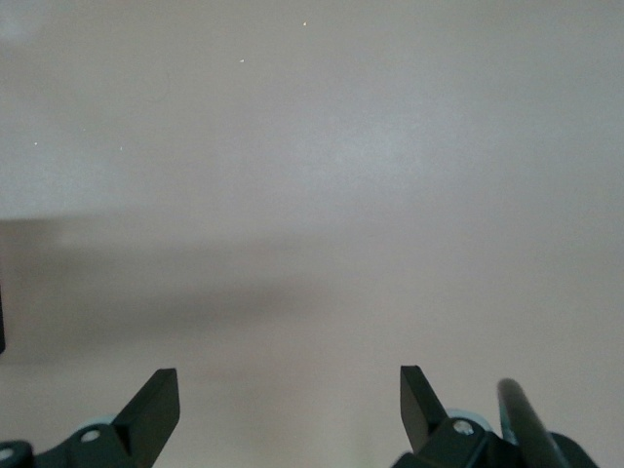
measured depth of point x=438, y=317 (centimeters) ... 64.3
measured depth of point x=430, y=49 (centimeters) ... 59.0
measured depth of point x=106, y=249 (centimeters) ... 62.7
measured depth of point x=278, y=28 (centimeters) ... 58.5
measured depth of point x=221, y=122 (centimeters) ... 60.3
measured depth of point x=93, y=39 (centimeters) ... 58.6
